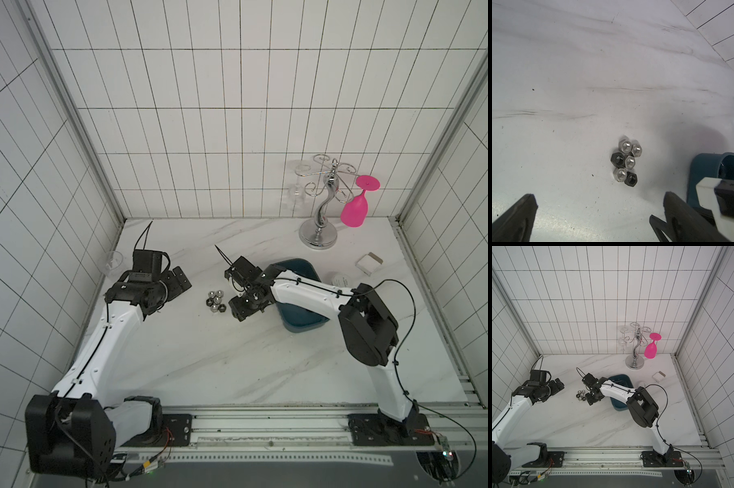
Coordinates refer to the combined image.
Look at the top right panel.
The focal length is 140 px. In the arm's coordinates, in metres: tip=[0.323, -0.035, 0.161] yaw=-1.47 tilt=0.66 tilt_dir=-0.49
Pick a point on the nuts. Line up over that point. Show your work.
Nuts: at (625, 162)
Where the gripper would land: (559, 158)
Gap right in the picture ≈ 0.121 m
Gap up in the picture ≈ -0.012 m
Picture right, in the arm's axes = (cos(yaw), sin(yaw)) = (cos(-1.47), sin(-1.47)) = (0.101, -0.995)
Picture up, in the arm's axes = (-sin(yaw), cos(yaw)) = (0.995, 0.101)
Move = gap right × picture right + gap up × picture up = 0.121 × (0.101, -0.995) + (-0.012) × (0.995, 0.101) = (0.000, -0.122) m
Goal = tip + move = (0.323, -0.035) + (0.000, -0.122) = (0.323, -0.157) m
Length of the move = √(0.000² + (-0.122)²) = 0.122 m
Already lined up (within 0.02 m)? 0.122 ≥ 0.02, so no
